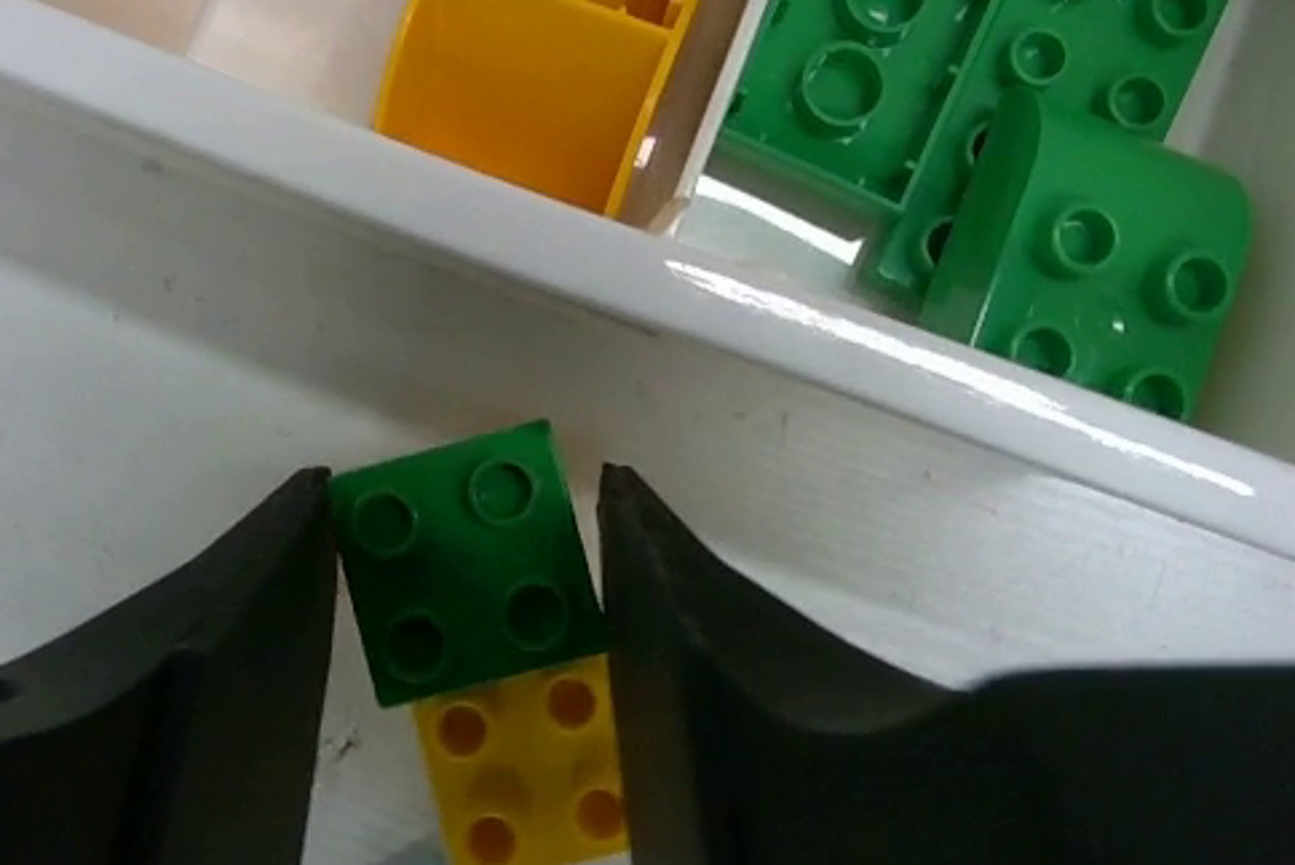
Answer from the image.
Would the green brick at [458, 536] be too wide to fit between fingers spread 50 mm apart? Write 1 for yes and 0 for no. 0
For the green brick at [458, 536] to reach the yellow brick at [523, 769], which vertical direction in the image does it need to move? down
